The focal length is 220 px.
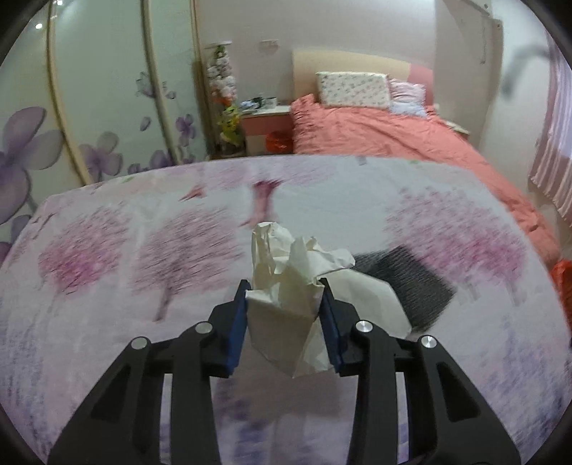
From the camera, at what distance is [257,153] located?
1899mm

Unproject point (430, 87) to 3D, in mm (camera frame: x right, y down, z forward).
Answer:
(1508, -1505, 1553)

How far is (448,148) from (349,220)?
1437 millimetres

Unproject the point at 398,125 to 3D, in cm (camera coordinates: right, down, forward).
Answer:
(84.0, -79.5, 135.1)

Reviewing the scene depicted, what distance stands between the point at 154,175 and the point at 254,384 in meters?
0.374

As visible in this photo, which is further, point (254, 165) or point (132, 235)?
point (254, 165)

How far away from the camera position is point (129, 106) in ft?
2.734

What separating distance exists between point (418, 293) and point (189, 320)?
0.191 metres

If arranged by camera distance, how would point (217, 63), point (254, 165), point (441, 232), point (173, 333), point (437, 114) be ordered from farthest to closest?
point (437, 114)
point (217, 63)
point (254, 165)
point (441, 232)
point (173, 333)

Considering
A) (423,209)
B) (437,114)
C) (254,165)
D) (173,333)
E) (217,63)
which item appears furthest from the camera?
(437,114)

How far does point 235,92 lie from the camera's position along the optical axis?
5.698 ft

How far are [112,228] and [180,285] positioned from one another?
173 mm

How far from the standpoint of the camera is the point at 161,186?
31.1cm

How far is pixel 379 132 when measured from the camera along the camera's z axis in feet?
4.015

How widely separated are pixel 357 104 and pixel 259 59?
0.993 metres

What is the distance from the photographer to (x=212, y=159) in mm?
2060

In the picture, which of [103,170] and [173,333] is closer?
[173,333]

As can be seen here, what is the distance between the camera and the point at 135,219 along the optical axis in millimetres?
254

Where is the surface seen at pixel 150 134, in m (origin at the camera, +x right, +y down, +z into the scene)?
(-0.842, -0.613, 1.094)

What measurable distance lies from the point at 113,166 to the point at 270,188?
1.005 metres

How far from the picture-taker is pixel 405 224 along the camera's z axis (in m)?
0.227

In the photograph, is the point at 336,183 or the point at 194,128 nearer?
the point at 336,183

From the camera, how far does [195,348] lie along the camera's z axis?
6.1cm
